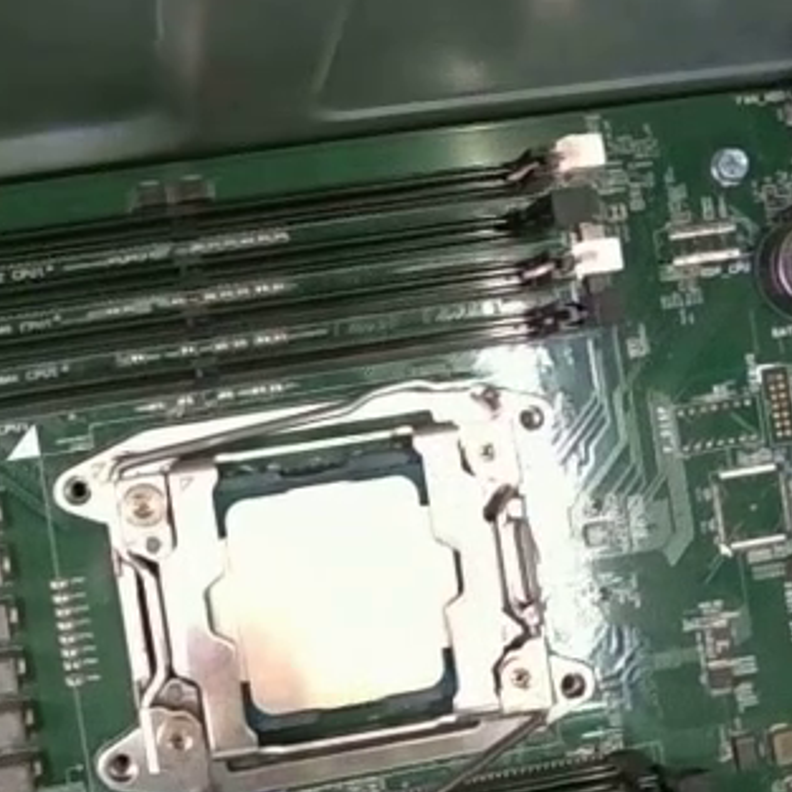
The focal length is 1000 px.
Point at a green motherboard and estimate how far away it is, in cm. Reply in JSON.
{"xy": [755, 580], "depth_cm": 21.1}
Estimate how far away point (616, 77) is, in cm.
20.2
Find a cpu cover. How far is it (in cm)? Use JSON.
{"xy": [175, 631], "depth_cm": 19.6}
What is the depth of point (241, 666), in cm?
19.6
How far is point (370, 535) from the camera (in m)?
0.197
